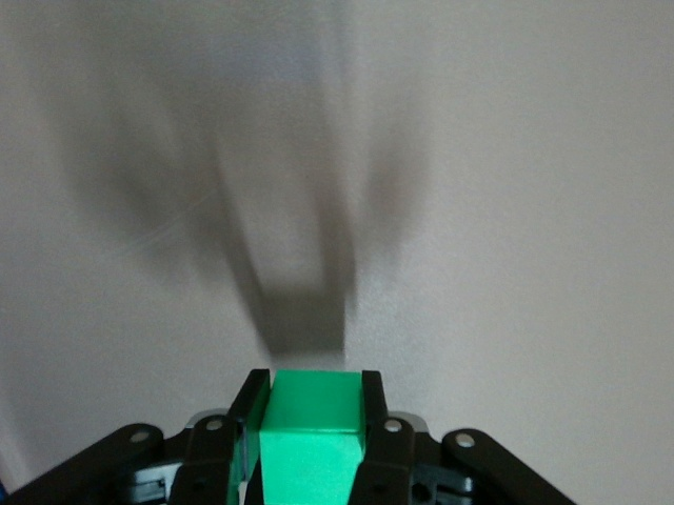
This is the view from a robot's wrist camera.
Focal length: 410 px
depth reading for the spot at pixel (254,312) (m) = 0.183
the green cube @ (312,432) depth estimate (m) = 0.126
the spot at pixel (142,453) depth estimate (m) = 0.103
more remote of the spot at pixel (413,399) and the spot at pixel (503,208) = spot at pixel (413,399)
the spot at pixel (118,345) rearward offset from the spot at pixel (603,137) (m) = 0.033
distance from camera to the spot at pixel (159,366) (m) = 0.193
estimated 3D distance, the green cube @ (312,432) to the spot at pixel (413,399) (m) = 0.096
